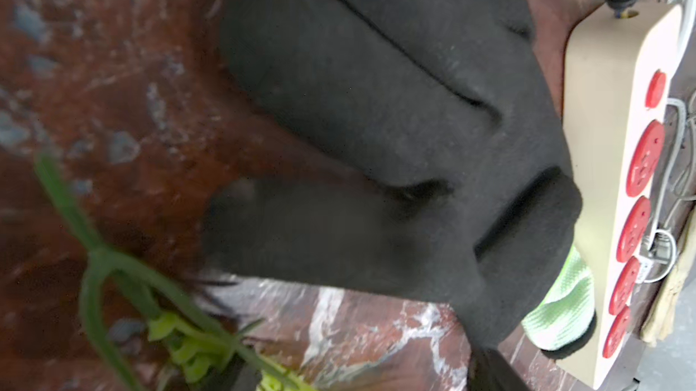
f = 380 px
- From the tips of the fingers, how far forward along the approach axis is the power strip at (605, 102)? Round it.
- roughly 9 centimeters
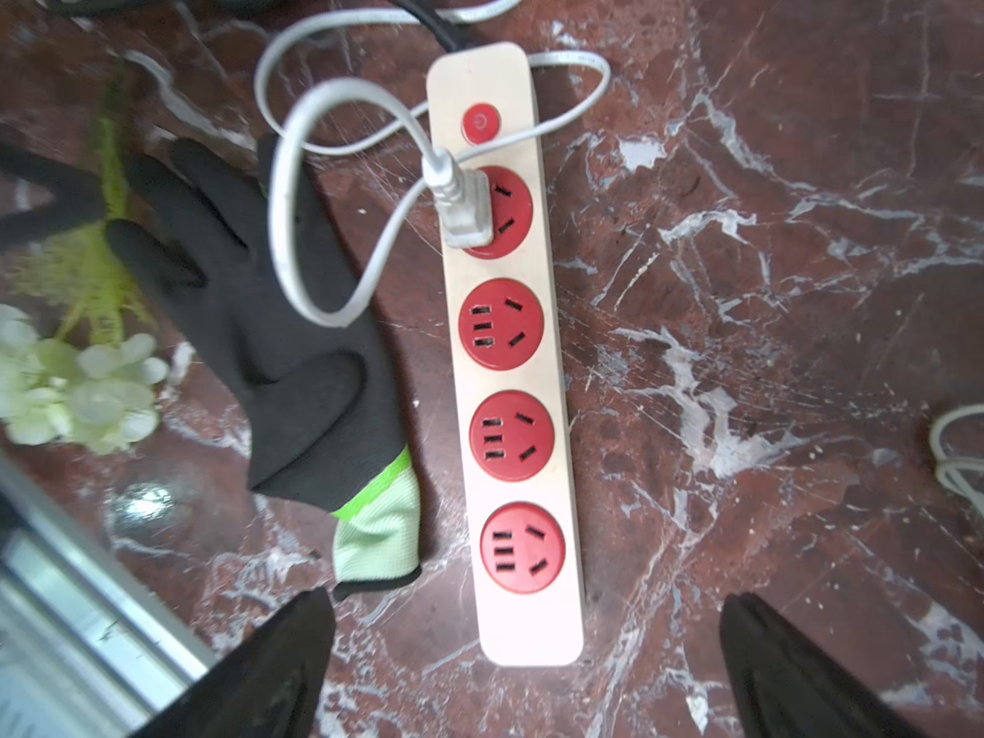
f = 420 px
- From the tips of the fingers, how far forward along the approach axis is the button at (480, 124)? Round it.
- roughly 14 centimeters
